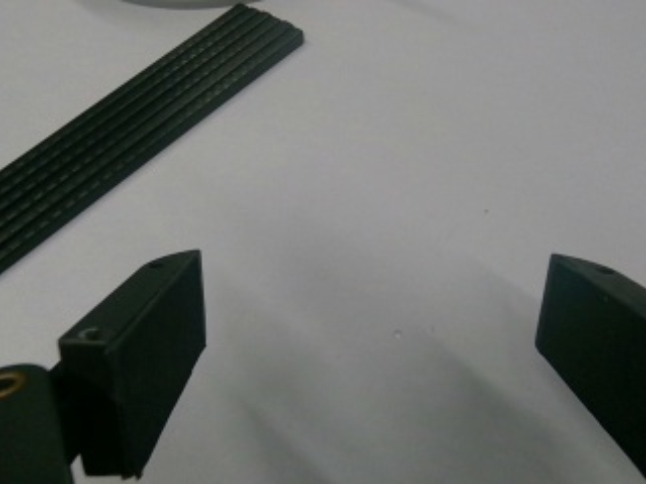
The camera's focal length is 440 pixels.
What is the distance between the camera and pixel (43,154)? about 0.156m
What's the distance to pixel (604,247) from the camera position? about 0.138m
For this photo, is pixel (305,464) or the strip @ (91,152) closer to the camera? pixel (305,464)
